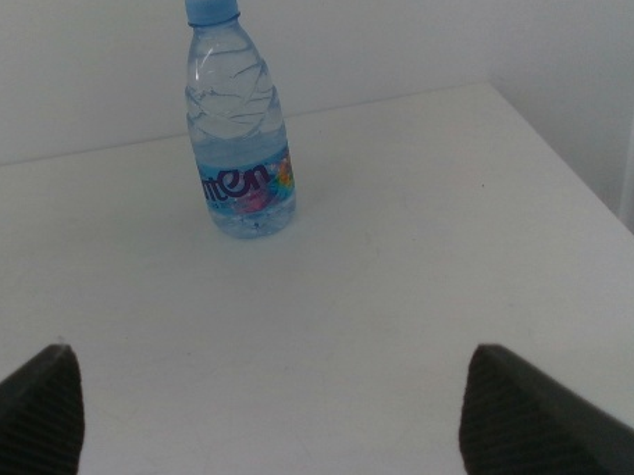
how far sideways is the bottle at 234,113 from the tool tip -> Left: 11 millimeters
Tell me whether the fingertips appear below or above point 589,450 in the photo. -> Above
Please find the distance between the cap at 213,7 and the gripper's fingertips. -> ~307 millimeters
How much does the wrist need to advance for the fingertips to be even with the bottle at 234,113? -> ~307 millimeters
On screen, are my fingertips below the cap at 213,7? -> Yes
